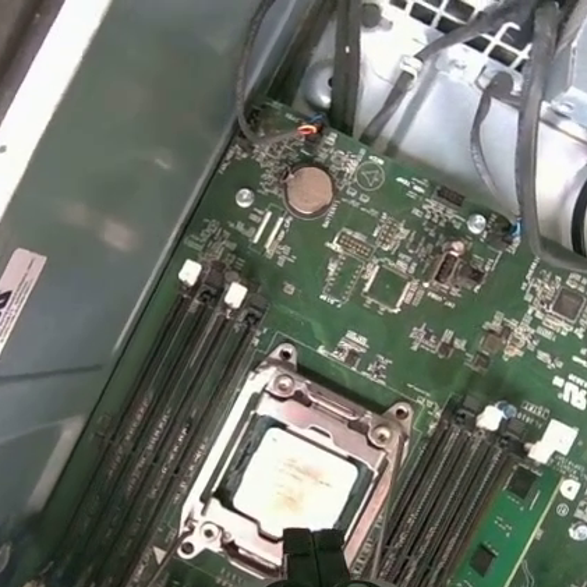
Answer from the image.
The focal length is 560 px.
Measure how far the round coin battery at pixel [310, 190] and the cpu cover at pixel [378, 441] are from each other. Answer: 0.109 m
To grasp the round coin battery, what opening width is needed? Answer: 0.021 m
